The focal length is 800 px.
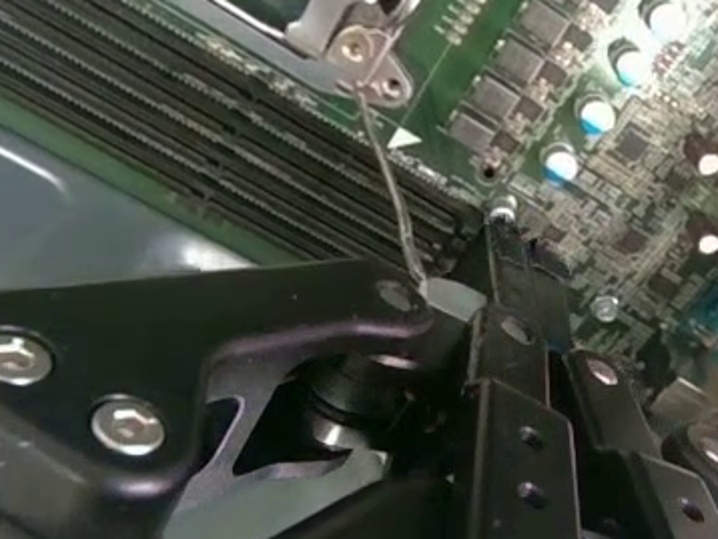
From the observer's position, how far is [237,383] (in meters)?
0.090

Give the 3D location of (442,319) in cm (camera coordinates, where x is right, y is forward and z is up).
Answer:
(1.3, 12.0, -0.8)

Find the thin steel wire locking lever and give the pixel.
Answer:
[388, 171]

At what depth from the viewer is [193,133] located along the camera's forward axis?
0.692 feet

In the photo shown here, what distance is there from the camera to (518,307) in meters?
0.130

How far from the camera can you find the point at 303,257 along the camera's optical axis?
0.738 feet

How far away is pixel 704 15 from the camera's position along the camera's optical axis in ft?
0.589

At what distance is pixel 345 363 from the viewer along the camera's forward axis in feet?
0.343

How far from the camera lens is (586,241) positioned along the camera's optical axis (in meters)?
0.211

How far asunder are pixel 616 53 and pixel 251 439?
0.132 meters

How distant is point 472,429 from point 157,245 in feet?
0.481

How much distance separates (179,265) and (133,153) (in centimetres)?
3.1

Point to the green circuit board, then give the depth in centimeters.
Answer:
[678,101], 19.0 centimeters

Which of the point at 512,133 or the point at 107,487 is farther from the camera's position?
the point at 512,133

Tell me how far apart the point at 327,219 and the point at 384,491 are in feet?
0.460

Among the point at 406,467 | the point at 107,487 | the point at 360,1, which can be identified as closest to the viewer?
the point at 107,487

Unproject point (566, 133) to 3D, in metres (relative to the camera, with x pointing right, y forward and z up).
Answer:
(0.052, 0.198, 0.034)

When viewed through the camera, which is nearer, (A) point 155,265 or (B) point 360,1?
(B) point 360,1

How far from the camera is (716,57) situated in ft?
0.603
